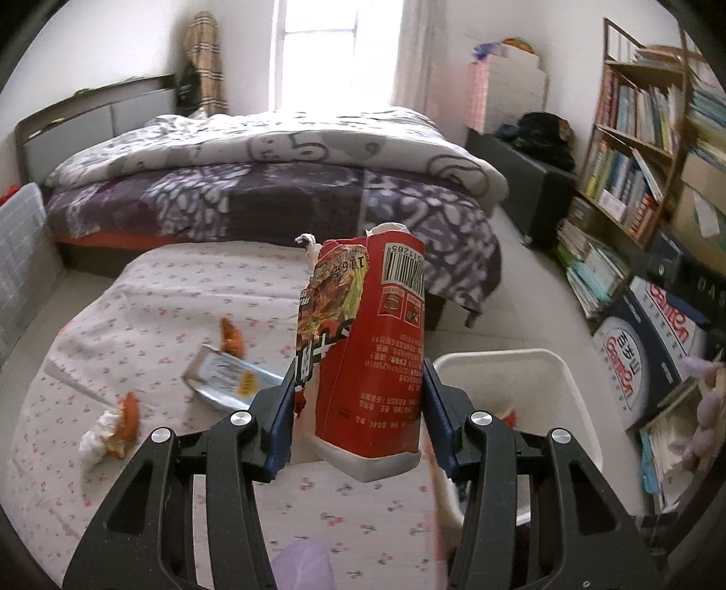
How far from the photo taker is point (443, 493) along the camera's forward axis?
21.1cm

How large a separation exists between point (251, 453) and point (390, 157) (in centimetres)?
59.5

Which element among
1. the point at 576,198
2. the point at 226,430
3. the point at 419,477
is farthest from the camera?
the point at 576,198

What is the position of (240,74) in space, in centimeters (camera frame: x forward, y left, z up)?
(178.6, 113.6, 206.3)

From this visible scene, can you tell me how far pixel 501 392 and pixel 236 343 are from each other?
387 millimetres

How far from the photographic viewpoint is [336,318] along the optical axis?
0.327ft

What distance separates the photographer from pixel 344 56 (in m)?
1.742

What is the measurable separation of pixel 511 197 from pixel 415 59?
4.795 ft

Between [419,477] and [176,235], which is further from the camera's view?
[176,235]

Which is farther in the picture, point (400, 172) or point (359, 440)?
point (400, 172)

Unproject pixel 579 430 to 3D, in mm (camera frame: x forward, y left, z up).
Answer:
(261, -293, -180)

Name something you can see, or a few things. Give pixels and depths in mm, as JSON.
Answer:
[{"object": "red carton", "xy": [367, 345], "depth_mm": 90}]

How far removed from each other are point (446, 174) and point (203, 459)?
0.617 metres

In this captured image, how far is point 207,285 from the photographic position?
1.254 feet

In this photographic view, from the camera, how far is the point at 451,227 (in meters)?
0.475

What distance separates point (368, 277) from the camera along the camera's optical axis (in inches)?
3.92

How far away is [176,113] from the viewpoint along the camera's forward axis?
1.523m

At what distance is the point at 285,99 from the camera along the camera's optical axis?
203.1 centimetres
